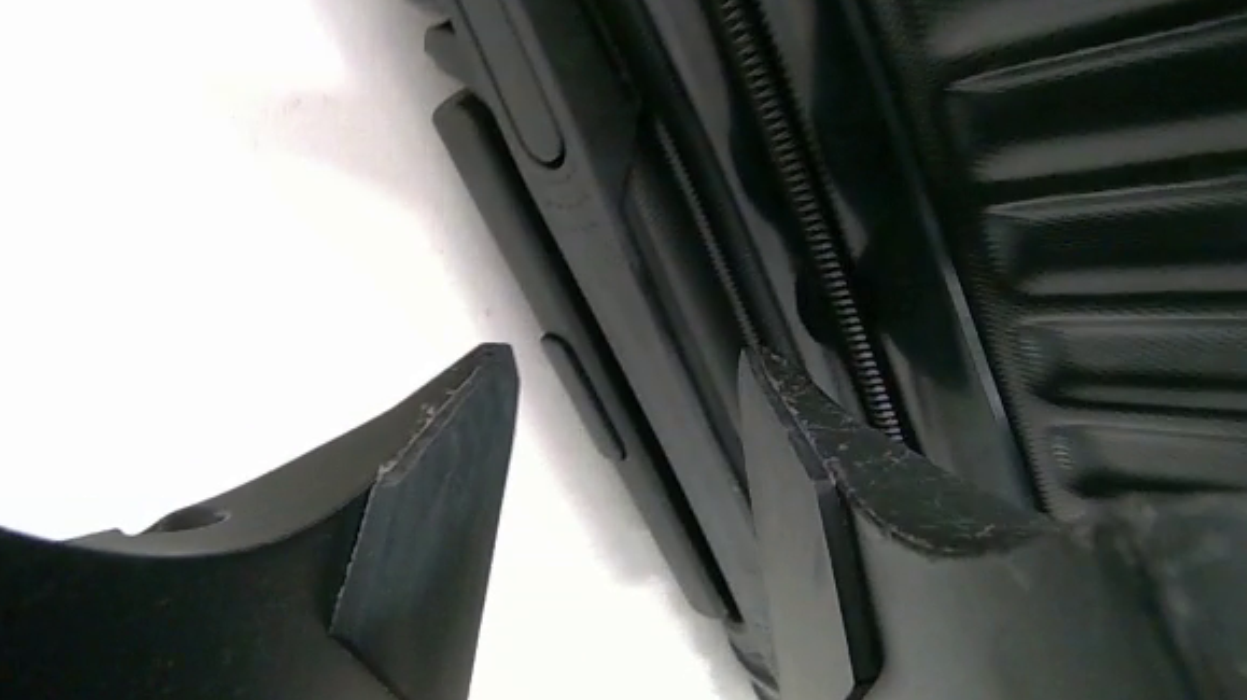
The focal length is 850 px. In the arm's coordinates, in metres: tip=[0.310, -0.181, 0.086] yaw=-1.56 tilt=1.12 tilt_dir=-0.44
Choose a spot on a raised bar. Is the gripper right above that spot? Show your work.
Raised bar: at (586, 238)
Spot straight below the gripper: (415, 348)
Gap right in the picture ≈ 0.001 m
Gap up in the picture ≈ 0.023 m
Picture right, in the arm's axes = (cos(yaw), sin(yaw)) = (cos(-1.56), sin(-1.56)) = (0.011, -1.000)
Picture up, in the arm's axes = (-sin(yaw), cos(yaw)) = (1.000, 0.011)
Move = gap right × picture right + gap up × picture up = 0.001 × (0.011, -1.000) + 0.023 × (1.000, 0.011) = (0.023, -0.001) m
New position = tip + move = (0.310, -0.181) + (0.023, -0.001) = (0.333, -0.182) m
Distance to move = √(0.023² + (-0.001)²) = 0.023 m
Lined up (within 0.02 m)? 0.023 ≥ 0.02, so no
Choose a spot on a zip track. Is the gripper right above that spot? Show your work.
Zip track: at (761, 115)
Spot straight below the gripper: (415, 348)
Gap right in the picture ≈ 0.006 m
Gap up in the picture ≈ 0.040 m
Picture right, in the arm's axes = (cos(yaw), sin(yaw)) = (cos(-1.56), sin(-1.56)) = (0.011, -1.000)
Picture up, in the arm's axes = (-sin(yaw), cos(yaw)) = (1.000, 0.011)
Move = gap right × picture right + gap up × picture up = 0.006 × (0.011, -1.000) + 0.040 × (1.000, 0.011) = (0.040, -0.006) m
New position = tip + move = (0.310, -0.181) + (0.040, -0.006) = (0.350, -0.187) m
Distance to move = √(0.040² + (-0.006)²) = 0.040 m
Lined up (within 0.02 m)? 0.040 ≥ 0.02, so no
